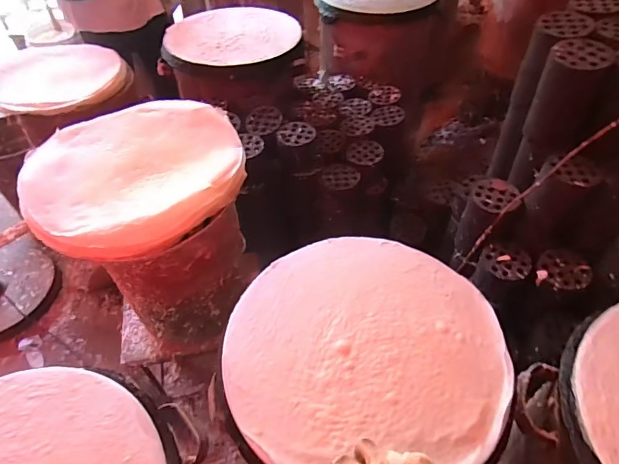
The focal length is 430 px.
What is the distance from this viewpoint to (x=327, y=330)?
58.9 centimetres

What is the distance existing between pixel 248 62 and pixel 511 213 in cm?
76.5

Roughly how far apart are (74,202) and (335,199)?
0.619 m

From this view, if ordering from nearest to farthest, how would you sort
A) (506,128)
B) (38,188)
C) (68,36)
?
(38,188) < (506,128) < (68,36)

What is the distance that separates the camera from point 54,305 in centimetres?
152.4

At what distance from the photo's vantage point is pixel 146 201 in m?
0.732

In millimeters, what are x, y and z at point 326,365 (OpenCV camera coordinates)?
(22, 173, 557)

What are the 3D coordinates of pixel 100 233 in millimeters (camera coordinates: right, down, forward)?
(-327, 3, 670)

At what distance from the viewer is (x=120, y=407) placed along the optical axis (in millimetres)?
533

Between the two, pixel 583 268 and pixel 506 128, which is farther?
pixel 506 128

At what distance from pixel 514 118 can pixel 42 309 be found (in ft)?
5.190

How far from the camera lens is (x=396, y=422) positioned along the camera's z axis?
0.511m

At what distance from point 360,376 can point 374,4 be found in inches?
46.50

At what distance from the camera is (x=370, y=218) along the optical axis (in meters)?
1.154

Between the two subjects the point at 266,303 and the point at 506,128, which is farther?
the point at 506,128

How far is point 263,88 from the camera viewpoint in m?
1.279

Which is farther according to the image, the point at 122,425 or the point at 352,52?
the point at 352,52

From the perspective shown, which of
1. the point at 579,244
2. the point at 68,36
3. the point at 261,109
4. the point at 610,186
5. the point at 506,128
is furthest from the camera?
the point at 68,36

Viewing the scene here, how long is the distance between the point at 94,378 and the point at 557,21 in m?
1.001

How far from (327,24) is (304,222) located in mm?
671

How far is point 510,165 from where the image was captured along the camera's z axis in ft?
3.274

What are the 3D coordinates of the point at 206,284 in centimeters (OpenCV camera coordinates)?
(-20.5, 10.4, 85.6)

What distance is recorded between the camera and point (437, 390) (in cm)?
53.8
